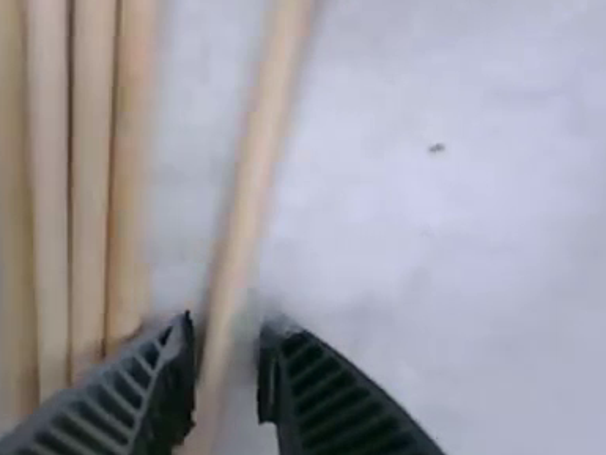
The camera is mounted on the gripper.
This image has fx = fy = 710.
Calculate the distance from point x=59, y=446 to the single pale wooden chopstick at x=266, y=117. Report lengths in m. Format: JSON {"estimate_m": 0.058}
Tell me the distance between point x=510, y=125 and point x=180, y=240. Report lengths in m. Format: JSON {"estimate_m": 0.058}
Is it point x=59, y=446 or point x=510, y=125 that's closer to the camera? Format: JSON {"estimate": "point x=59, y=446"}
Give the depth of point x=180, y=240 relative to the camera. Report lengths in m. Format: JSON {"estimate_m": 0.125}
